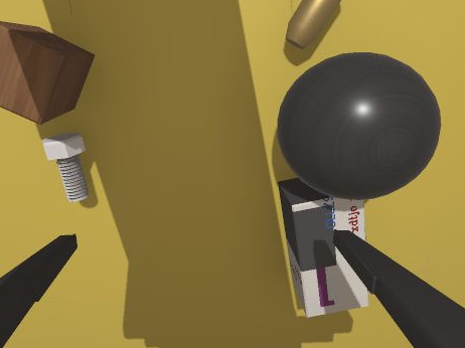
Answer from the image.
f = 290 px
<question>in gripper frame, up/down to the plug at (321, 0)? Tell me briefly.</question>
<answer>Nudge it 9.7 centimeters up.</answer>
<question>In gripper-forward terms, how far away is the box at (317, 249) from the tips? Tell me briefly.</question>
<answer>About 3.4 centimeters, forward only.</answer>
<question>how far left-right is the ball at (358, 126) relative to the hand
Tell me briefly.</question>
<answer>5.5 centimeters right or so.</answer>
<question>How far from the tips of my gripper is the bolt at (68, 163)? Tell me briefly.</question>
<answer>8.9 centimeters.</answer>
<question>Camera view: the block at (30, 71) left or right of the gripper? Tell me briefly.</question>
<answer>I'm going with left.</answer>
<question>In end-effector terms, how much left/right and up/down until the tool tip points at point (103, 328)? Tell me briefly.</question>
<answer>That's 7.5 centimeters left and 11.5 centimeters down.</answer>
